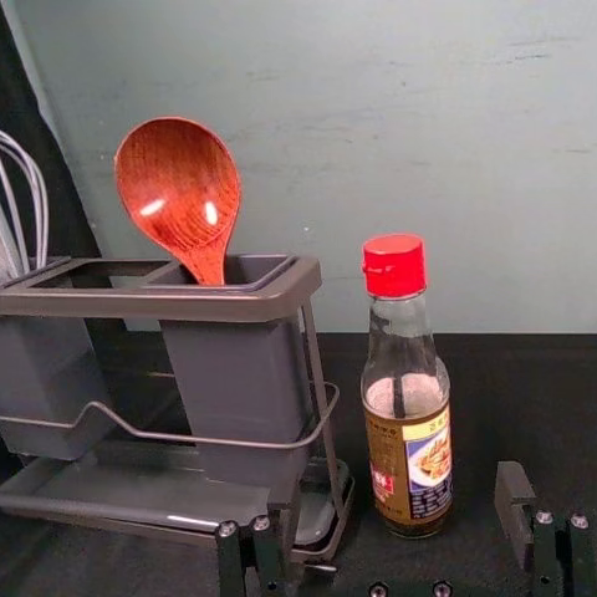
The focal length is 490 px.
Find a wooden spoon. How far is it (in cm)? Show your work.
Position in the image: (180, 187)
Endpoints: (127, 135), (232, 232)
Size in the image = sqrt((232 - 127)^2 + (232 - 135)^2) = 143 px
Physical size: about 6.9 cm
Depth = focal length * physical size / size in the image = 490 * 6.9 / 143 = 23.6 cm
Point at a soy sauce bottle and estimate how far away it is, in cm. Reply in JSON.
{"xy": [409, 464], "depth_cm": 26.0}
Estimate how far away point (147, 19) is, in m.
0.740
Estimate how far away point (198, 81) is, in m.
0.762
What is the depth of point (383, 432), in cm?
25.8
